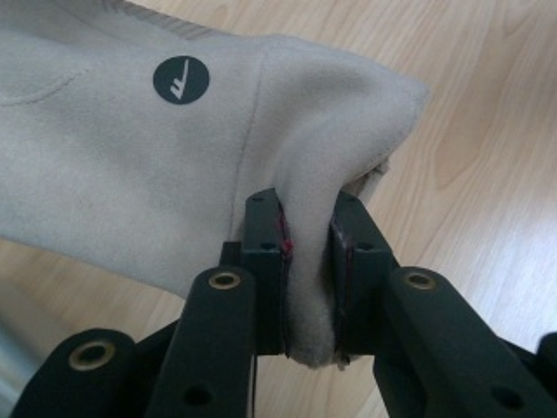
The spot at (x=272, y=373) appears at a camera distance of 0.20 meters.
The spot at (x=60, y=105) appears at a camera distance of 0.11 meters.
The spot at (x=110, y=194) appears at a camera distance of 0.11 meters.
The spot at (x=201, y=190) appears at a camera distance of 0.11 meters.
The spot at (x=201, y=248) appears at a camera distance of 0.10 meters.
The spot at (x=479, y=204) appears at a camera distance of 0.22 meters.
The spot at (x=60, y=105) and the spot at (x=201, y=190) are 0.05 meters apart.
